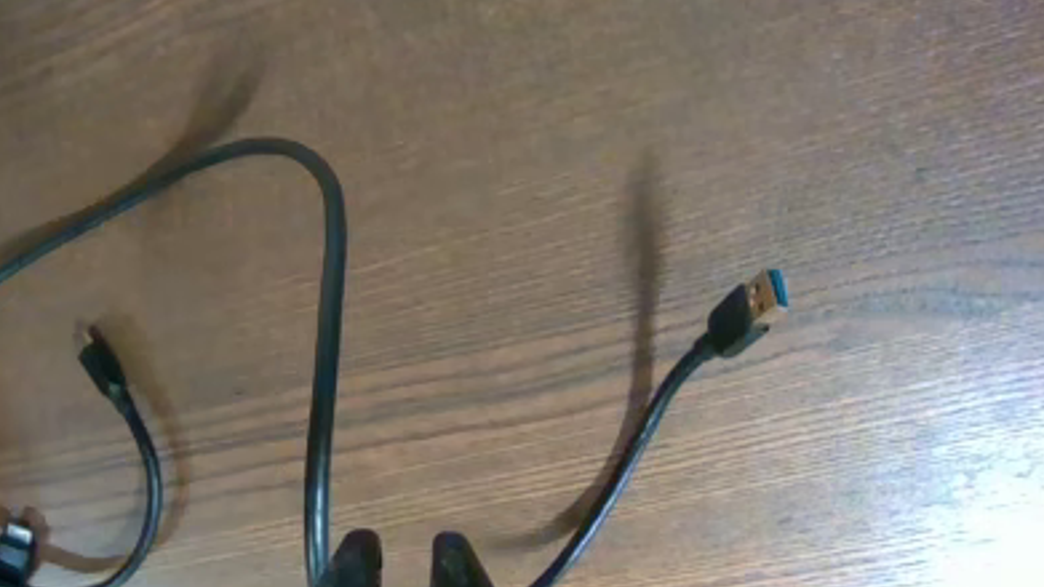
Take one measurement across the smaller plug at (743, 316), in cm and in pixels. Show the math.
Physical size ~ 3.1 cm
Endpoints: (710, 346), (784, 281)
Size in the image = sqrt((784 - 710)**2 + (346 - 281)**2) = 98 px
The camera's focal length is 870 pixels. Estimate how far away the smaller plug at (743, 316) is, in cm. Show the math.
Depth = focal length * physical size / size in the image = 870 * 3.1 / 98 = 27.5 cm
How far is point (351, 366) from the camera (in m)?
0.32
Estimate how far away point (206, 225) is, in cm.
32.8
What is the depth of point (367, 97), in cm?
30.6
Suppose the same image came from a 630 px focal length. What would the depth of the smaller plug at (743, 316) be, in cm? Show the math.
Depth = focal length * physical size / size in the image = 630 * 3.1 / 98 = 19.9 cm
